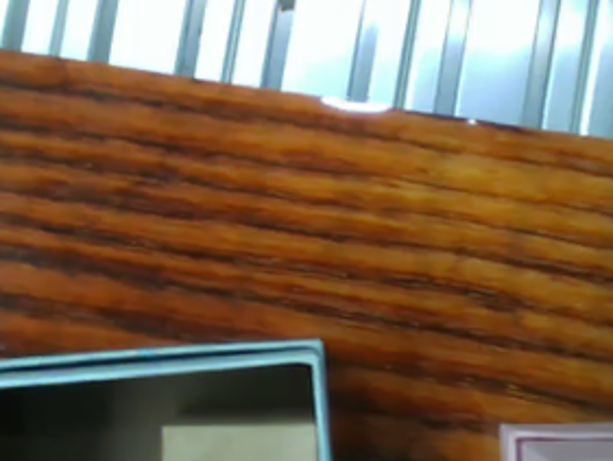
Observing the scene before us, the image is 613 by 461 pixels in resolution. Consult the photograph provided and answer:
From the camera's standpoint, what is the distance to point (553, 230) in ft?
1.43

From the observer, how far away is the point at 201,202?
44.1 centimetres

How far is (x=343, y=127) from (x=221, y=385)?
126 millimetres

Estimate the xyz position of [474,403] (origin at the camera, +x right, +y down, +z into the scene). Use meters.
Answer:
(0.074, 0.075, 0.431)

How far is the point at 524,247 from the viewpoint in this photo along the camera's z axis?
43.5 cm

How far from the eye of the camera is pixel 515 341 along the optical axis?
432mm

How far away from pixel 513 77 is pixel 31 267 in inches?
9.12

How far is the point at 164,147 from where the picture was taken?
0.44 metres

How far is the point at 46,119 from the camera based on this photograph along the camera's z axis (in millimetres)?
446

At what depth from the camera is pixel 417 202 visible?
43.8cm

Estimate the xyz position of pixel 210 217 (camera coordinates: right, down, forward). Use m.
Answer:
(-0.043, -0.006, 0.440)

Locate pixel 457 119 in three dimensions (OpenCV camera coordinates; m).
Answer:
(0.068, -0.050, 0.439)

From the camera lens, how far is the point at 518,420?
0.43 metres

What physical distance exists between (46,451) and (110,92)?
0.16 metres

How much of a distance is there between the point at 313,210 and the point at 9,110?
144mm

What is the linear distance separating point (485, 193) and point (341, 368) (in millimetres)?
100

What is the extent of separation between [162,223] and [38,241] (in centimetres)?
5.6

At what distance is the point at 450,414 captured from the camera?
43.0 centimetres
